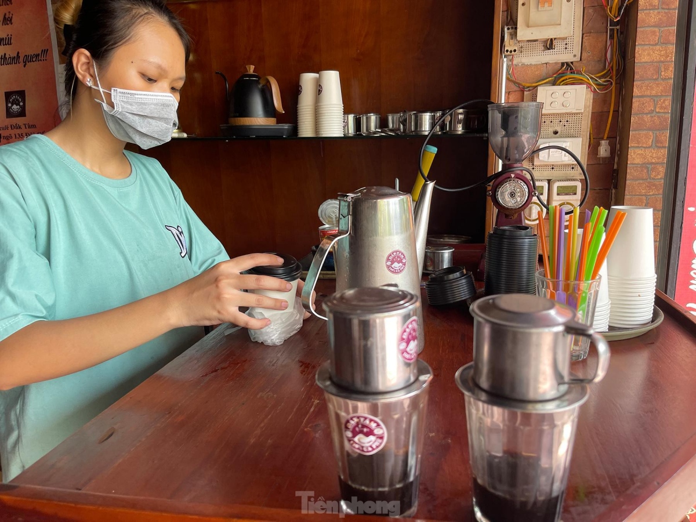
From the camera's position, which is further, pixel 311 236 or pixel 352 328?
pixel 311 236

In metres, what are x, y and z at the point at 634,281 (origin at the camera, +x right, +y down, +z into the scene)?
(0.55, 0.04, 0.98)

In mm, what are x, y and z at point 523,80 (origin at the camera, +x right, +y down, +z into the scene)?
(816, -837, 2377)

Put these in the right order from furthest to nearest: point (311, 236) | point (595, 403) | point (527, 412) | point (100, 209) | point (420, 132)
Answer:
point (311, 236) → point (420, 132) → point (100, 209) → point (595, 403) → point (527, 412)

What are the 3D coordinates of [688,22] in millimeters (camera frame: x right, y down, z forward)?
(1453, -1017, 2180)

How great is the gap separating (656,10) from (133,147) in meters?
2.64

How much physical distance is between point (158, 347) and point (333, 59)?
184 cm

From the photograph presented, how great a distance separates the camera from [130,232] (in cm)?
125

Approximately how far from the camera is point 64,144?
4.00 feet

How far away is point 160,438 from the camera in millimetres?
670

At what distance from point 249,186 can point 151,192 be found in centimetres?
141

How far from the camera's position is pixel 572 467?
58 centimetres

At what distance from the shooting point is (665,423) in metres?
0.67

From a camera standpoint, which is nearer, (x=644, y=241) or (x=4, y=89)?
(x=644, y=241)

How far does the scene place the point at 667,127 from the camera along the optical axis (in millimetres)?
2221

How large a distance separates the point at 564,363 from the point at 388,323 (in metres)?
0.15

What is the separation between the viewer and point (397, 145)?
2547 mm

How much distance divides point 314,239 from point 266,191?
37cm

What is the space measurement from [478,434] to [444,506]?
0.10 metres

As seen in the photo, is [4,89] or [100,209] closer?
[100,209]

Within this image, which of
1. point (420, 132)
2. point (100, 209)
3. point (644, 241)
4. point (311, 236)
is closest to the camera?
point (644, 241)

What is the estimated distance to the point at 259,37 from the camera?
102 inches

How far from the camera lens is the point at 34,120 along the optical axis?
2986mm
